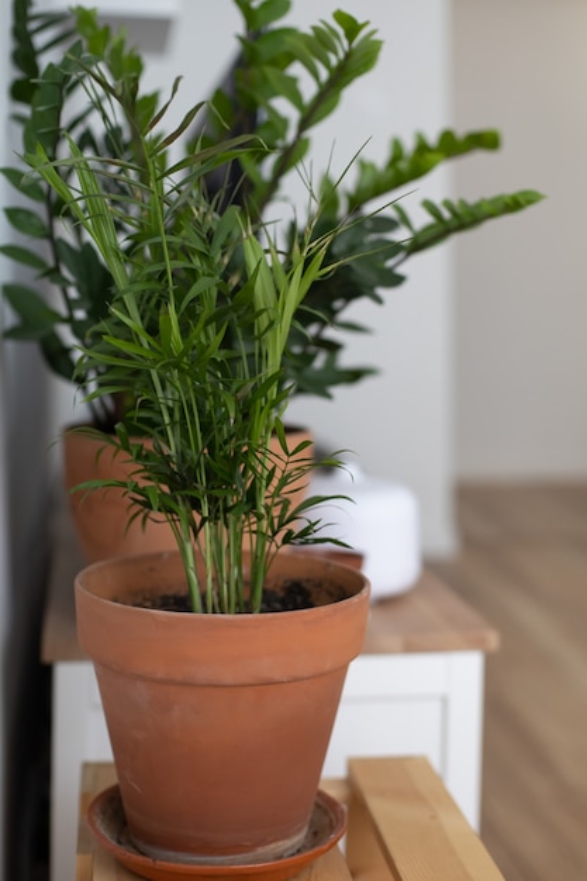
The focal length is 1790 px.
Prompt: Sanity check: how long is the second terracotta pot located at (113, 504) really? Answer in metres.
Response: 0.20

Prompt: Sanity check: how long is the leafy green foliage located at (190, 344) really? Answer in metres.
Response: 0.36

Prompt: Would you mind estimating how wide the clay plant pot located at (217, 705) is? Answer in metres.
Response: 0.20

Prompt: What's the range from the camera to the second terracotta pot located at (113, 504)? Answer in metres.
Response: 1.49

Prompt: I need to know which is nearer the camera, the white blurred object or the leafy green foliage located at (190, 344).
Response: leafy green foliage

